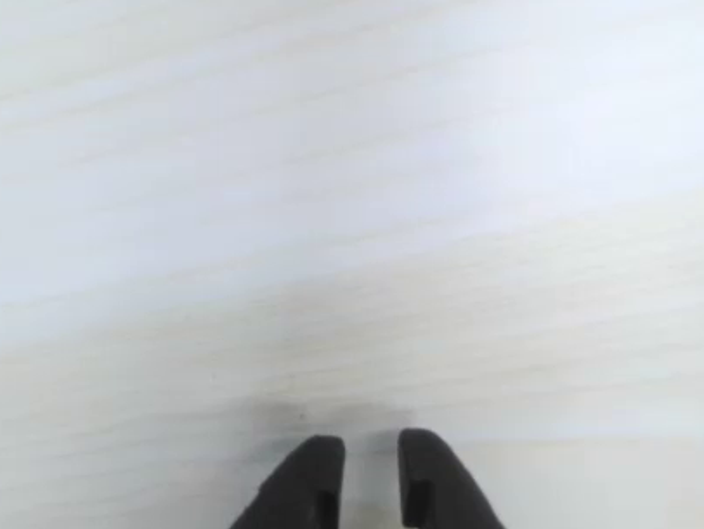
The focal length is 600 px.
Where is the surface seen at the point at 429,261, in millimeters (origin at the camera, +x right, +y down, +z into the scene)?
(16, -1, 130)

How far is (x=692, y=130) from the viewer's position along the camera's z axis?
0.131m

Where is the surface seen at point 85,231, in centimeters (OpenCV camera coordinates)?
(-5.9, -0.7, 12.9)

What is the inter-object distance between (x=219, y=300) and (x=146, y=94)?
48 millimetres

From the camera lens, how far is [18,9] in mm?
128

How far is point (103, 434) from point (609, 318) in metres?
0.111

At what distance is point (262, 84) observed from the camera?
5.09 inches

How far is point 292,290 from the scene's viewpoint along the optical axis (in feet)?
0.426

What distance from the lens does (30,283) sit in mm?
129

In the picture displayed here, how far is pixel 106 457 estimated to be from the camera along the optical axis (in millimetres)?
129

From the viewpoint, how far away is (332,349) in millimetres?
130

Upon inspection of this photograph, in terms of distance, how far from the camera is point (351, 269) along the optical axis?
130 mm

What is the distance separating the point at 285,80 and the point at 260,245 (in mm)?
36

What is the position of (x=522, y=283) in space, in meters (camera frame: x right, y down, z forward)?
(0.035, 0.004, 0.131)

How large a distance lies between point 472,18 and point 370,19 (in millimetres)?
21

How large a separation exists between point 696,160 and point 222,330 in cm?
10.4

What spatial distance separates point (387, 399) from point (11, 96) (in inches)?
4.23

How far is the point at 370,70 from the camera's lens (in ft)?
0.426
